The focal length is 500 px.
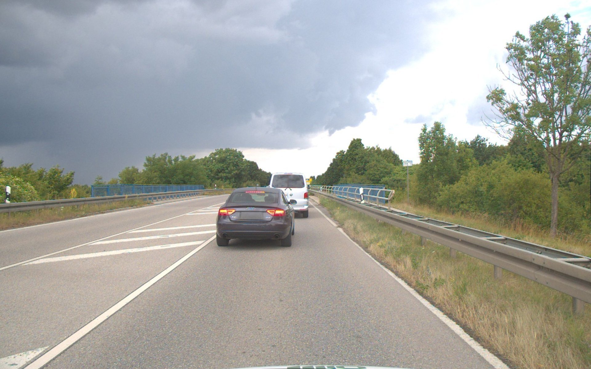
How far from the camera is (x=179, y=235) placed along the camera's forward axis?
14.4 meters

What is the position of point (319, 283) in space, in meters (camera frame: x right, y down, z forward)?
(0.30, 1.47, 7.54)

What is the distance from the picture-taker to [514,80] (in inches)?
604

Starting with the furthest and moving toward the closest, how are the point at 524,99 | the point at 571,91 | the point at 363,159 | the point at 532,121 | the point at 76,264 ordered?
1. the point at 363,159
2. the point at 532,121
3. the point at 524,99
4. the point at 571,91
5. the point at 76,264

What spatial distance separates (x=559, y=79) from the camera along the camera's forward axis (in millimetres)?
12862

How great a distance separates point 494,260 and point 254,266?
424cm

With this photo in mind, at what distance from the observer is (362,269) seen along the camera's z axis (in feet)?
28.6

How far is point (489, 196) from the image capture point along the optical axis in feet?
63.7

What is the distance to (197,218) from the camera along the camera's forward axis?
69.5ft

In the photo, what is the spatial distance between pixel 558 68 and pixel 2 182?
21180 millimetres

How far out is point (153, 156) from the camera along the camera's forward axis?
6038 cm

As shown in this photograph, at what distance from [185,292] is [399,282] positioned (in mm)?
3204

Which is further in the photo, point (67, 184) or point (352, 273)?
point (67, 184)

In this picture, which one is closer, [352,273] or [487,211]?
[352,273]

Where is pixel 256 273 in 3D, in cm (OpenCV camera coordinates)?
(-74, 147, 833)

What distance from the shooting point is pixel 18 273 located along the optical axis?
829 cm

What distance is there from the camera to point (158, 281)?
765 cm

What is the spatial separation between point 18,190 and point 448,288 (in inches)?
790

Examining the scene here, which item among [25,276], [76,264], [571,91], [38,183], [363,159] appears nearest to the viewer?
[25,276]

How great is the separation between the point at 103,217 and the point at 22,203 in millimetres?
3361

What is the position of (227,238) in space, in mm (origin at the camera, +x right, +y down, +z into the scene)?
(-1750, 1317, 11971)

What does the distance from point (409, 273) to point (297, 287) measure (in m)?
1.91

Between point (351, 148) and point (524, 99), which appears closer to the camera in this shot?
point (524, 99)
